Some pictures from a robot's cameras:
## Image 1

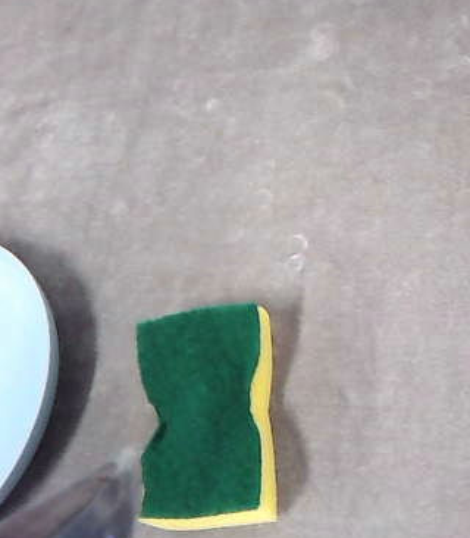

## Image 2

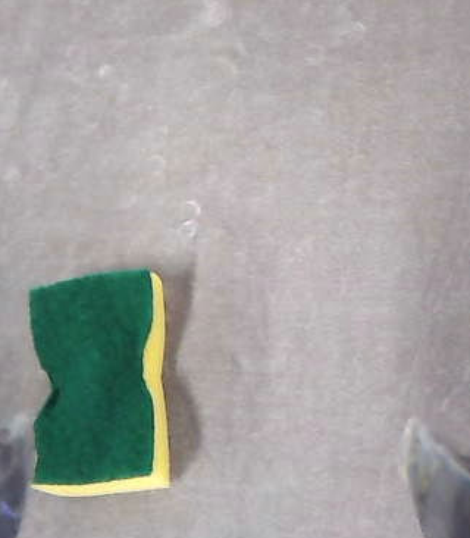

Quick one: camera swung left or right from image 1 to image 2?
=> right
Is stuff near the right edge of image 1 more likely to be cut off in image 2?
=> no
